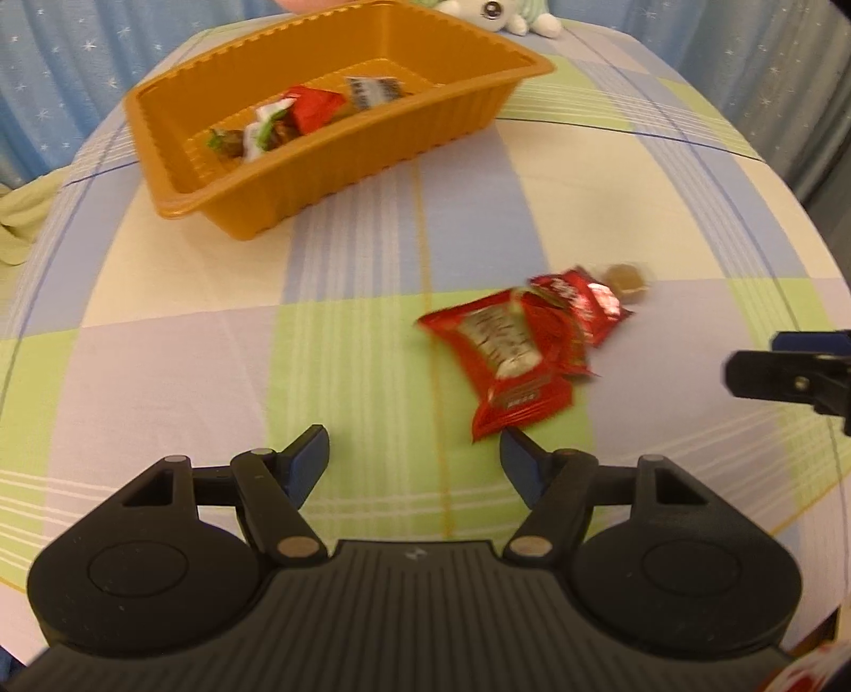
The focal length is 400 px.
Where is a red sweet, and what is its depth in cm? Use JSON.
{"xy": [515, 344], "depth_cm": 16.4}
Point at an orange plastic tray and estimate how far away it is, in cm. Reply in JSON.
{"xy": [459, 71], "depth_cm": 28.2}
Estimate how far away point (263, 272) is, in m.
0.210
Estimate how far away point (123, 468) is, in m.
0.153
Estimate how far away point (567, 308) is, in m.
0.187
